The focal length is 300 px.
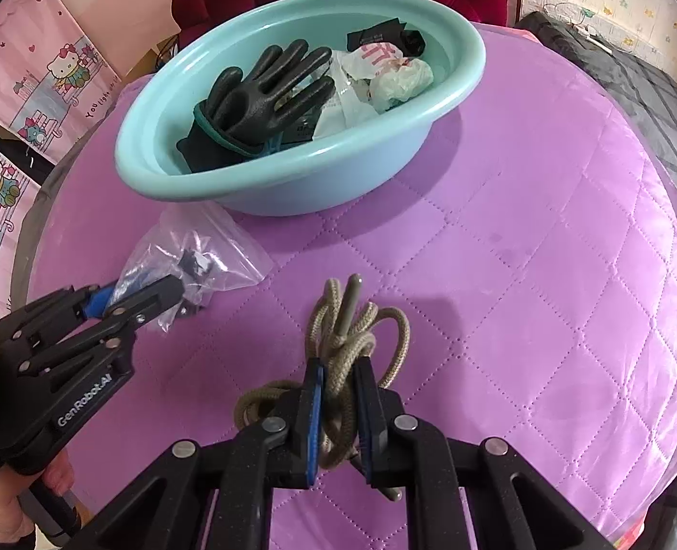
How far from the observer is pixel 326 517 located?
138mm

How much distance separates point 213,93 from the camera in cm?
17.0

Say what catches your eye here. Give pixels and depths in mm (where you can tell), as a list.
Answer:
- quilt (536, 293): 155 mm
- black tag (375, 34)
- black glove (267, 87): 180 mm

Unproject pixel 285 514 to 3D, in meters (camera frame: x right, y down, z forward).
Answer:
(-0.035, 0.154, 0.142)

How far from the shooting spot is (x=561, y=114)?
0.195 metres

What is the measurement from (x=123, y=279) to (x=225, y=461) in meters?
0.144

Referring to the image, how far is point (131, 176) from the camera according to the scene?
0.432ft

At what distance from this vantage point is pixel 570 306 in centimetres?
14.6

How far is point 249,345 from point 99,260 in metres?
0.216

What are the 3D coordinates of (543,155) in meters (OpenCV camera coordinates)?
(0.168, -0.101, 0.186)

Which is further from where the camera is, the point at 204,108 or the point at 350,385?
the point at 204,108

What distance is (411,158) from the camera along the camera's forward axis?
0.629 feet

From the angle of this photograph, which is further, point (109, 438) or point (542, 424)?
point (109, 438)

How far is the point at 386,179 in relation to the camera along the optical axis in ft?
0.614

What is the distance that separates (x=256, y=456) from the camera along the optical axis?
2.47 inches

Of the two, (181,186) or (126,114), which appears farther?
(126,114)

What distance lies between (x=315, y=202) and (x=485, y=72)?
0.248 metres

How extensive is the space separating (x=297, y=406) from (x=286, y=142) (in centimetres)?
20.5
